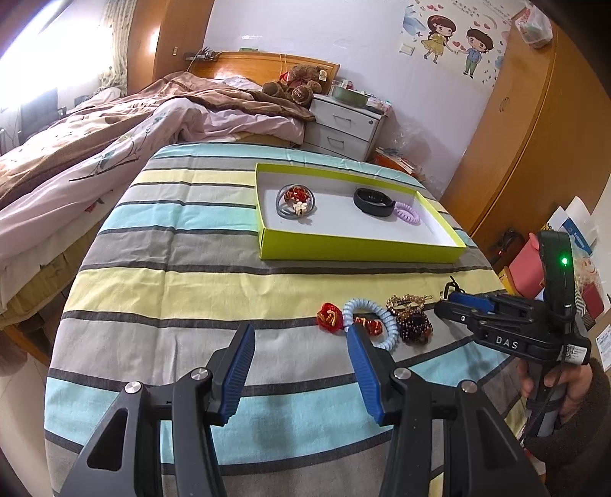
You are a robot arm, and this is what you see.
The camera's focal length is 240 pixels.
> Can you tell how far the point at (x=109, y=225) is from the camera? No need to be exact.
19 cm
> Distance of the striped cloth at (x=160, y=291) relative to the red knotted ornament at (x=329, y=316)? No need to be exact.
13 cm
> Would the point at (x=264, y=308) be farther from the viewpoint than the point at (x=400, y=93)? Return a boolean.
false
